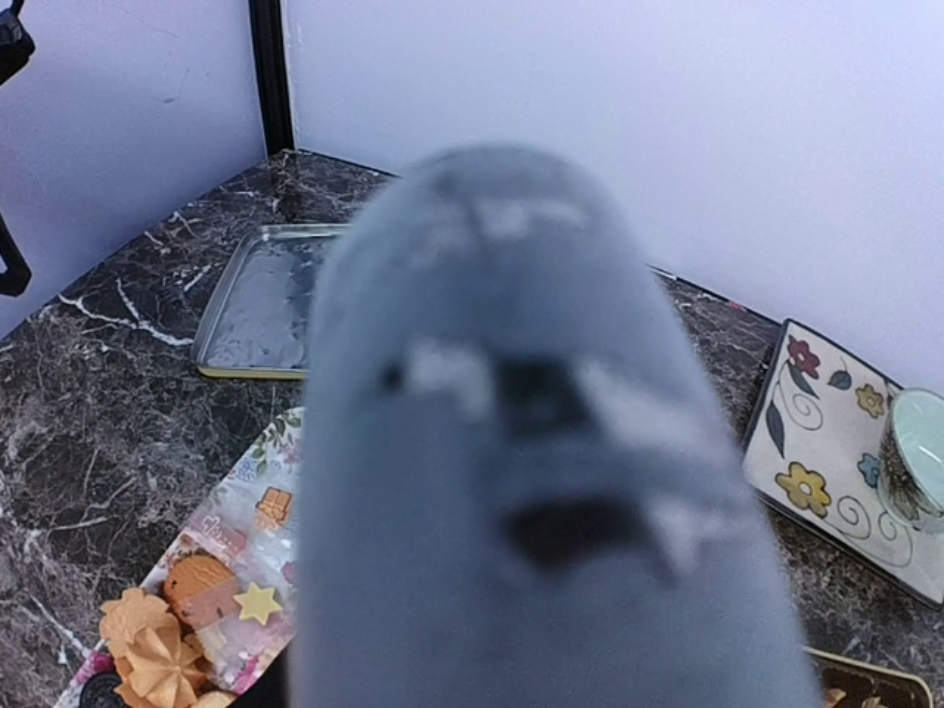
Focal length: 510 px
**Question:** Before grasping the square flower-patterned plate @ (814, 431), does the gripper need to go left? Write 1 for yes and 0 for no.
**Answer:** 0

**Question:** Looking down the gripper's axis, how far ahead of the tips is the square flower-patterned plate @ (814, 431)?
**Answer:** 204 millimeters

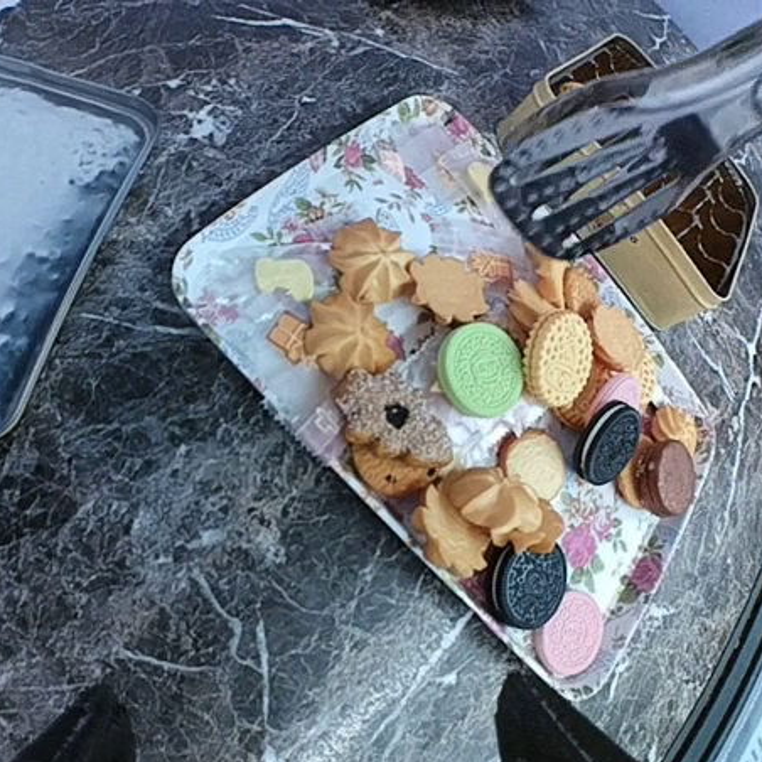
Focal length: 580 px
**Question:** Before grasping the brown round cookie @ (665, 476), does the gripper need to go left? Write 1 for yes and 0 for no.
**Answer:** 0

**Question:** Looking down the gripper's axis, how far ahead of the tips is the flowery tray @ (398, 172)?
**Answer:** 261 millimeters

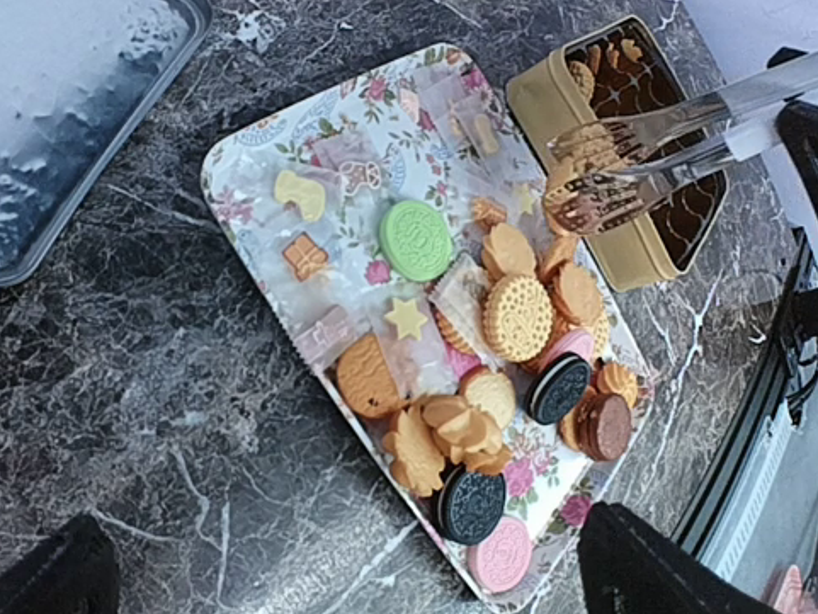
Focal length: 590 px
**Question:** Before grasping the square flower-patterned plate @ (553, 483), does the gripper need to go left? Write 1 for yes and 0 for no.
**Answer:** 0

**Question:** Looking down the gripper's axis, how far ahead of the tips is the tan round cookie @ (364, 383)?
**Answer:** 153 millimeters

